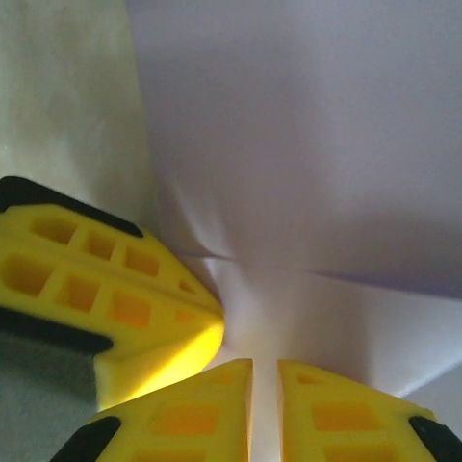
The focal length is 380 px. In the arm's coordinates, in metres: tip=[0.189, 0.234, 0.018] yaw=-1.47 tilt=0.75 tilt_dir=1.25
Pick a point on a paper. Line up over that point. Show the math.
Paper: pixel (341, 125)
Going straight down, the gripper lands at: (288, 363)
Offset right in the picture ~ 0.014 m
Offset up in the picture ~ 0.060 m
Picture right, in the arm's axes = (cos(yaw), sin(yaw)) = (cos(-1.47), sin(-1.47)) = (0.101, -0.995)
Picture up, in the arm's axes = (-sin(yaw), cos(yaw)) = (0.995, 0.101)
Move = offset right * picture right + offset up * picture up = 0.014 * (0.101, -0.995) + 0.060 * (0.995, 0.101) = (0.061, -0.008) m
Goal = tip + move = (0.189, 0.234) + (0.061, -0.008) = (0.250, 0.226) m
Distance to move = sqrt(0.061**2 + (-0.008)**2) = 0.062 m
Lined up before moving (within 0.02 m)? 0.062 >= 0.02, so no
